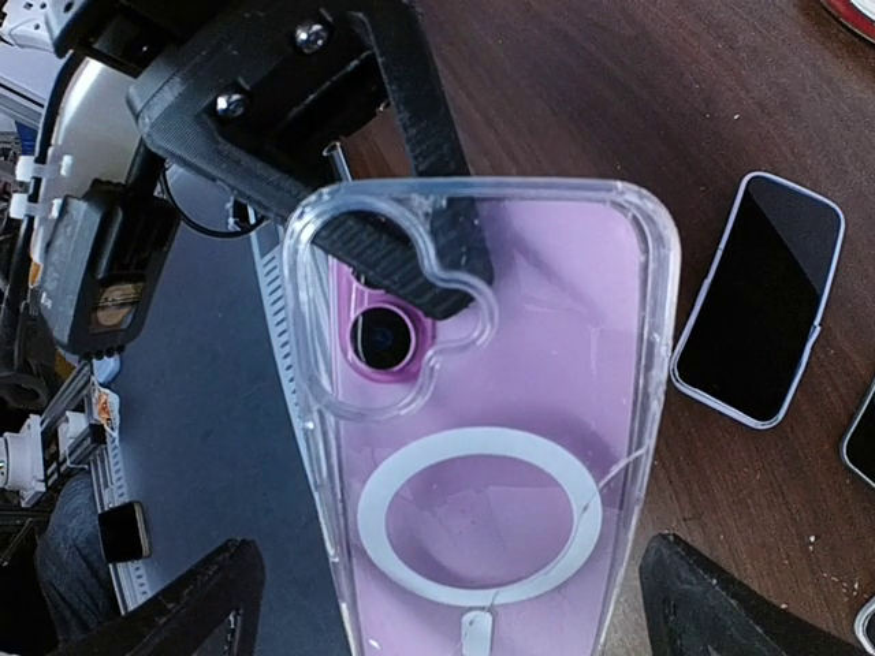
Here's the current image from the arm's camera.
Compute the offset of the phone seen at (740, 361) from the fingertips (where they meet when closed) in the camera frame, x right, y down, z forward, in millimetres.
(166, -34, 134)
